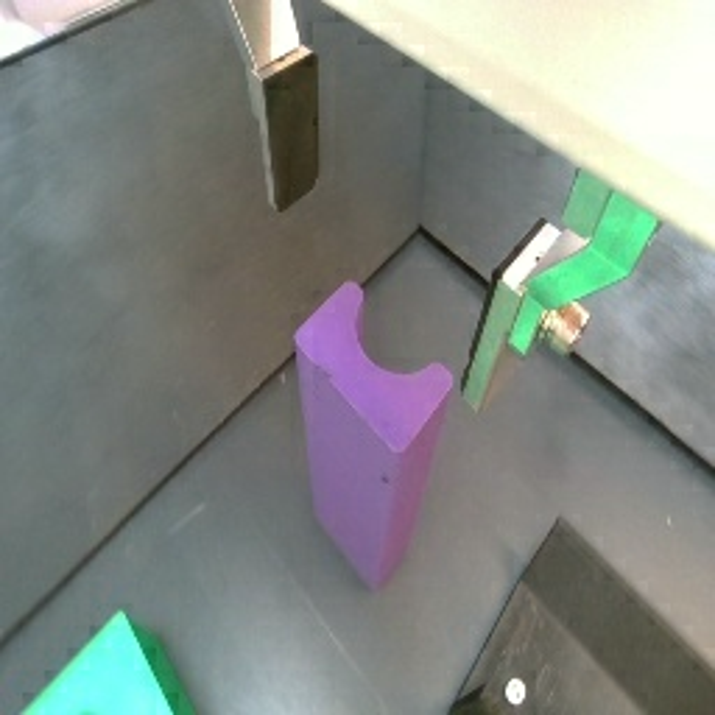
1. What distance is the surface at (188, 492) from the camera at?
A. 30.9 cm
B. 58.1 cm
A.
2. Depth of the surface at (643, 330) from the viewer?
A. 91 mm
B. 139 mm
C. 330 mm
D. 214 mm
C.
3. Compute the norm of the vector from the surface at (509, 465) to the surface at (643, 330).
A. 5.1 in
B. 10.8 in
A.
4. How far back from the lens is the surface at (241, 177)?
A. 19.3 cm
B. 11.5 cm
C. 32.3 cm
C.
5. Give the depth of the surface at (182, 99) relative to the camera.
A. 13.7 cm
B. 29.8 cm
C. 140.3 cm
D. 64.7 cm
B.
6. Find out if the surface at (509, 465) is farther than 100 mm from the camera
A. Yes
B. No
A.
